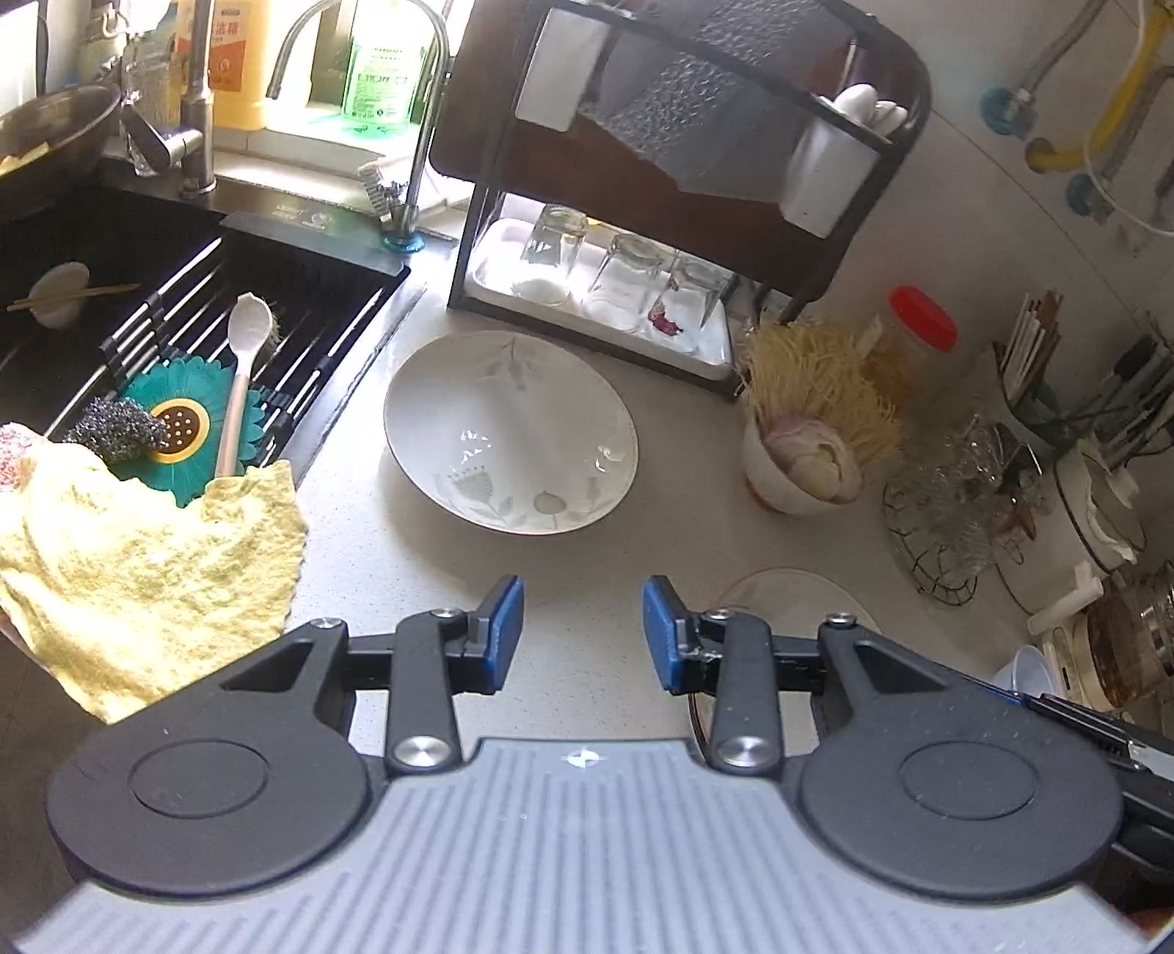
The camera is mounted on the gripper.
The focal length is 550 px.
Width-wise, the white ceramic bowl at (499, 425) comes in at 184 mm.
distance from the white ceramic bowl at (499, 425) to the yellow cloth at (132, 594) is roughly 293 mm
